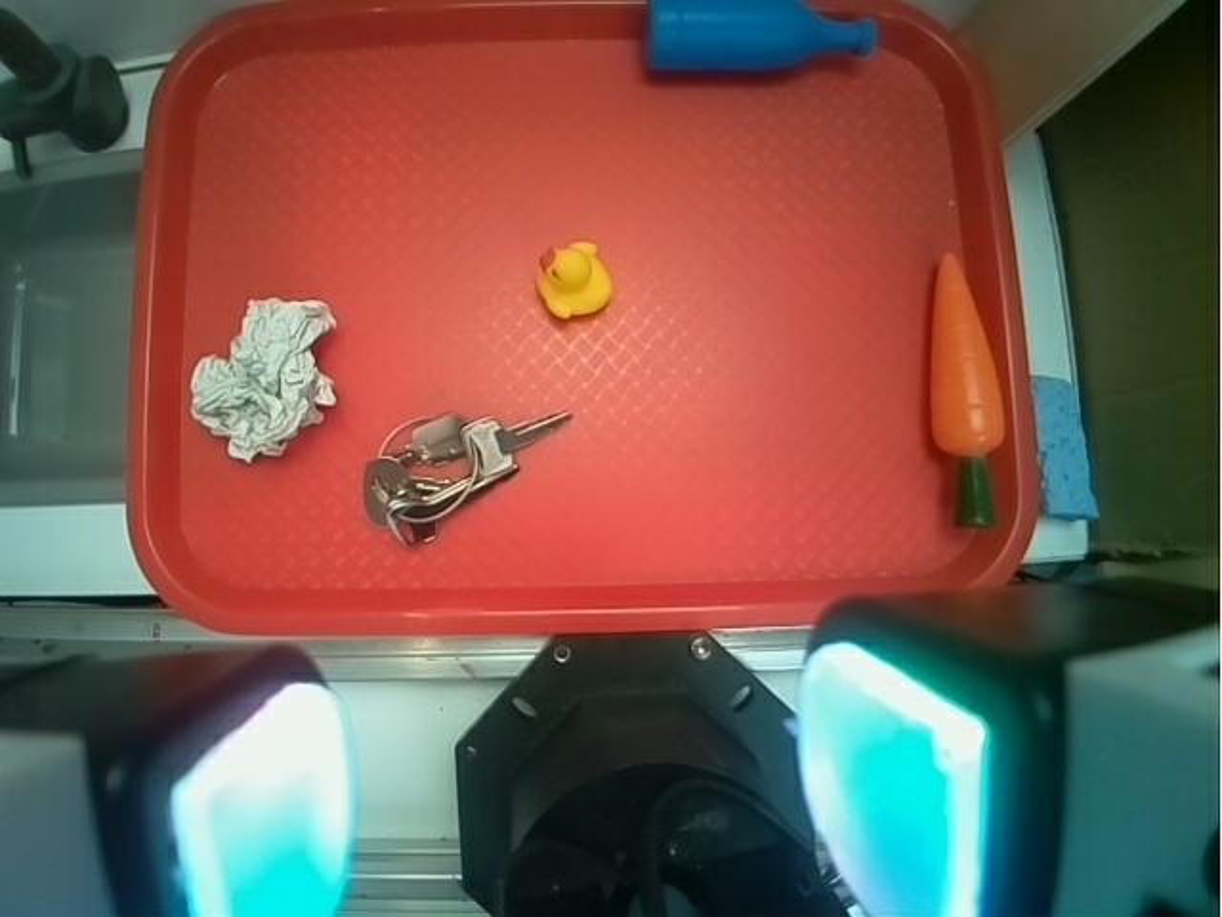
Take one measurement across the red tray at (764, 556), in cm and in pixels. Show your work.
True span ≈ 41.3 cm
Opposite edges: (136, 318), (1022, 318)
Apparent span = 1022 − 136 = 886 px
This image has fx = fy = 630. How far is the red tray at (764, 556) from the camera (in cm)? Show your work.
Distance = focal length × true span / apparent span = 630 × 41.3 / 886 = 29.4 cm
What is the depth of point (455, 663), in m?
0.28
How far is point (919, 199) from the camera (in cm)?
30.2
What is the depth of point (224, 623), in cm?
27.2
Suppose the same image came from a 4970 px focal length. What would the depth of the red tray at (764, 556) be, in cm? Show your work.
Distance = focal length × true span / apparent span = 4970 × 41.3 / 886 = 231.7 cm
